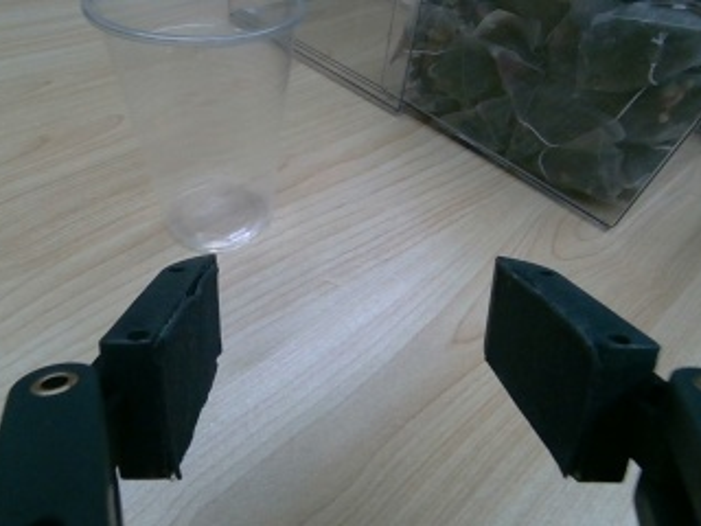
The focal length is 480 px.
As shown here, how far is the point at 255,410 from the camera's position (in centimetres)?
15.6

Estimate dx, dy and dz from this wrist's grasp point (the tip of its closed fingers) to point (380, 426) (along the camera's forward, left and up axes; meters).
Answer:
(0.045, -0.010, -0.047)

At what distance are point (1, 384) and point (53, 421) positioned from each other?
0.124 meters

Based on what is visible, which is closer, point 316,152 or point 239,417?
point 239,417

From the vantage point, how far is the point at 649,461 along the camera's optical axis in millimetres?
69

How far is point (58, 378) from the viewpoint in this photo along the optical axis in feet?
0.213

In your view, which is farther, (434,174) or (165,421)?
(434,174)

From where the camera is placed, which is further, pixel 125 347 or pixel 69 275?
pixel 69 275

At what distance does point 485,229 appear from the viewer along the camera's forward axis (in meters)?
0.236

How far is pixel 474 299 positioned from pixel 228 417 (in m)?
0.110

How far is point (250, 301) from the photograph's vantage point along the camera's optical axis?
187mm

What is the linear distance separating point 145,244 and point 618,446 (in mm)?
183

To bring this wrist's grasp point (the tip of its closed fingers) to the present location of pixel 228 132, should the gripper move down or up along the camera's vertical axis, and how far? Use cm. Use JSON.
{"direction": "up", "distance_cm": 5.1}

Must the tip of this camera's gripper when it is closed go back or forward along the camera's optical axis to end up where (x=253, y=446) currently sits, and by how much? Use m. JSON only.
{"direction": "forward", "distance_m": 0.034}

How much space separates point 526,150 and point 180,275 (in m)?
0.216

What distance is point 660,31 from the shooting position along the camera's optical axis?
0.193 meters

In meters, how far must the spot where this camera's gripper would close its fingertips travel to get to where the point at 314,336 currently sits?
0.070

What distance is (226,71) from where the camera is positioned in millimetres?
138

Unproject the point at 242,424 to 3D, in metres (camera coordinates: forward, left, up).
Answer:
(0.152, 0.036, -0.052)

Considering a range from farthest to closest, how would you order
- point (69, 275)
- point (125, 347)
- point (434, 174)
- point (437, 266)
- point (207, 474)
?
point (434, 174), point (437, 266), point (69, 275), point (207, 474), point (125, 347)

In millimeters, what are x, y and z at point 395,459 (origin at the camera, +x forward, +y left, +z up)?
(152, -14, -62)

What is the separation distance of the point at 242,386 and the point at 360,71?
8.72 inches

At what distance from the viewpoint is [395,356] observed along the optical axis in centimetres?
17.9

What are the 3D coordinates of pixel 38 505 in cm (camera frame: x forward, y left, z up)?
(4.5, 3.1, -2.4)

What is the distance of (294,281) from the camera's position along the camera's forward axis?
0.197 m

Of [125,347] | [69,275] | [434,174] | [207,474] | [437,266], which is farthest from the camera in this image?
[434,174]

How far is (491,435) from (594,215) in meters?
0.139
